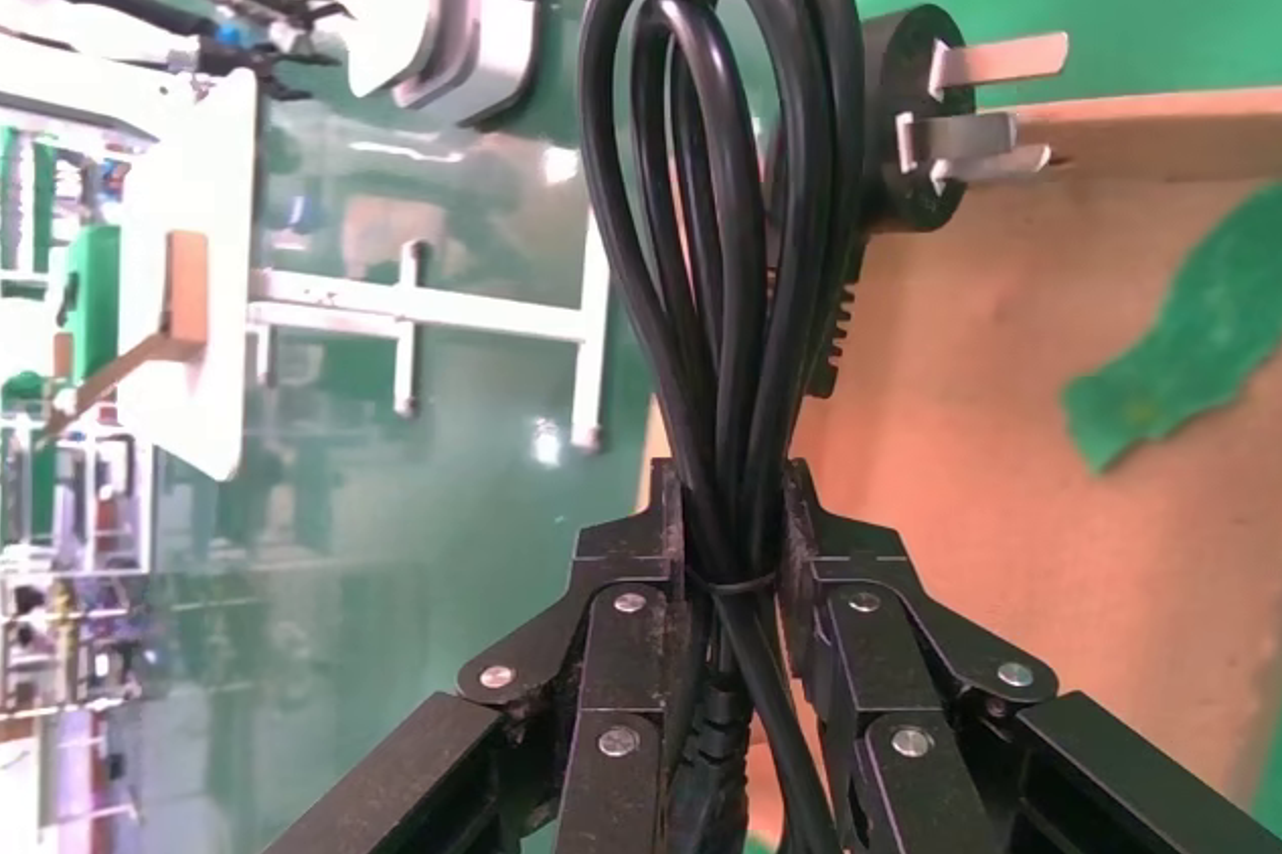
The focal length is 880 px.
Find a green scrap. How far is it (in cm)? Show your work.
Position in the image: (1204, 332)
Edge pixels: (1171, 283), (1261, 365)
Apparent size = √((1261 − 1171)² + (365 − 283)²) = 122 px
True size ≈ 3.4 cm
Distance = focal length × true size ÷ apparent size = 880 × 3.4 ÷ 122 = 24.5 cm
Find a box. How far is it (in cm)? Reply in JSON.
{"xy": [1033, 476], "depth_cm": 29.0}
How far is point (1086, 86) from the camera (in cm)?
27.3
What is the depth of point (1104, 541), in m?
0.27
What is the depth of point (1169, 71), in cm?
25.5
